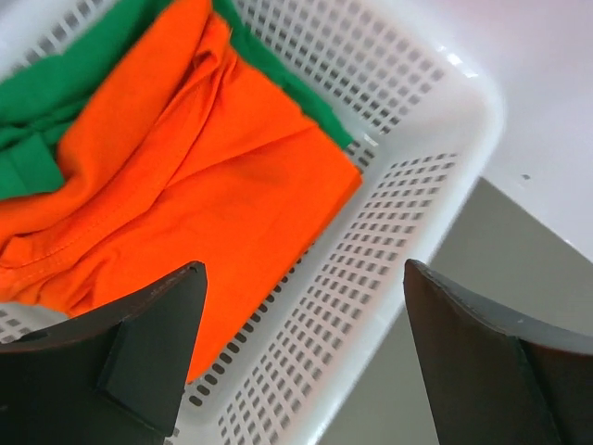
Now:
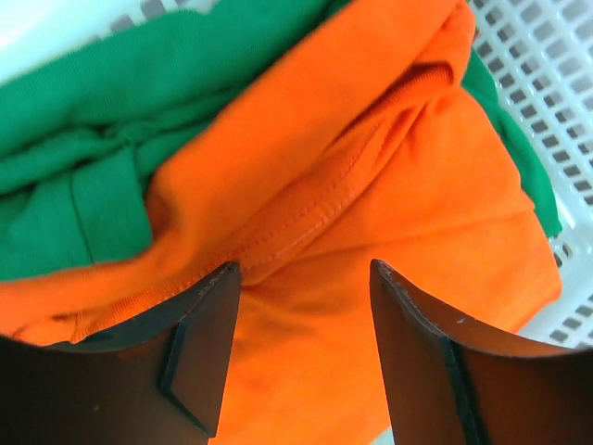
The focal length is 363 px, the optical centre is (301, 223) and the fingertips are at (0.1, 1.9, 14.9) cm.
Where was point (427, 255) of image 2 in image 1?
[253, 166]
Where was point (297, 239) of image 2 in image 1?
[163, 173]
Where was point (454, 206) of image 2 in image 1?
[259, 133]
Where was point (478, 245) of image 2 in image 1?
[285, 154]
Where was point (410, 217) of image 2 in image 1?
[233, 144]
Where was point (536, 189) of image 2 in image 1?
[320, 114]
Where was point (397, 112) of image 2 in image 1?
[197, 86]
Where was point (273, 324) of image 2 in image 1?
[161, 231]
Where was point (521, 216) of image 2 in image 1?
[309, 131]
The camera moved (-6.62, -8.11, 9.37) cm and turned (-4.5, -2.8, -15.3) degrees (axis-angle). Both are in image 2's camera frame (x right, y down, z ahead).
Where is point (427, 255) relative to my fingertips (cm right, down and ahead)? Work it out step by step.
Match in image 1: (253, 166)
Lens distortion: small
Without the rotation = (253, 166) rotated by (4.5, 2.8, 15.3) degrees = (291, 128)
Parallax in x = 291 - 427 = -136 px
Pixels from centre = 291 - 301 = -10 px
Depth = (focal length × move right - pixels from centre × move ahead) / parallax = (363 × (-6.62) - (-10) × 9.37) / (-136) = (-2403.06 - (-93.7)) / (-136) = -2309.36 / (-136) = 17.0 cm
Right of the camera = (x - centre x) × depth / focal length = (427 - 301) × 17.0 / 363 = 5.9 cm
Down from the camera = (y - centre y) × depth / focal length = (255 - 223) × 17.0 / 363 = 1.5 cm
From the fingertips = (right, down, depth) - fingertips = (5.9, 1.5, 17.0) - (0.1, 1.9, 14.9) = (5.8, -0.4, 2.1) cm
Is that point where the fingertips would close? no
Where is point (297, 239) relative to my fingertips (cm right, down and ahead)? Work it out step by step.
Match in image 1: (163, 173)
Lens distortion: small
Without the rotation = (163, 173) rotated by (4.5, 2.8, 15.3) degrees = (202, 112)
Parallax in y = 112 - 239 = -127 px
Pixels from centre = 112 - 223 = -111 px
Depth = (focal length × move down - pixels from centre × move ahead) / parallax = (363 × (-8.11) - (-111) × 9.37) / (-127) = (-2943.93 - (-1040.07)) / (-127) = -1903.86 / (-127) = 15.0 cm
Right of the camera = (x - centre x) × depth / focal length = (297 - 301) × 15.0 / 363 = -0.2 cm
Down from the camera = (y - centre y) × depth / focal length = (239 - 223) × 15.0 / 363 = 0.7 cm
From the fingertips = (right, down, depth) - fingertips = (-0.2, 0.7, 15.0) - (0.1, 1.9, 14.9) = (-0.3, -1.2, 0.1) cm
Is that point where the fingertips would close? maybe
